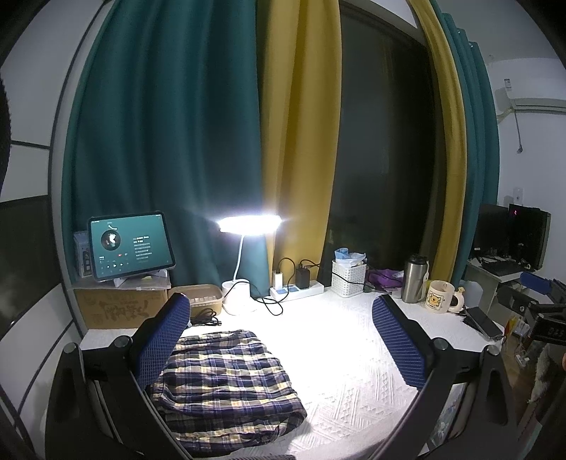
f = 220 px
Figure out whether the surface at (269,248) or the surface at (332,199) is nearer the camera. Tell me briefly. -> the surface at (269,248)
the camera and the surface at (245,339) more than 20 cm apart? (yes/no) -> yes
what is distance of the surface at (318,364) to the camera
Tell me briefly. -> Close to 41.6 cm.
Please report the distance between the lens and the surface at (402,119). Tell me briefly. -> 83.9 cm, roughly.
Tell me the distance from the viewpoint to the surface at (419,145). Tell me briefly. -> I'd say 86.9 cm.
Tell me how far into the scene the surface at (443,227) sits, measured from the camera. Tell me briefly. -> Roughly 80.5 cm.
How far would I have to move to get from the surface at (245,339) to the surface at (419,145) in a straight line? Tell me briefly. -> 111.4 cm or so.
The surface at (318,364) and the surface at (332,199): distance? Tell me briefly. -> About 57.1 cm, straight-line.
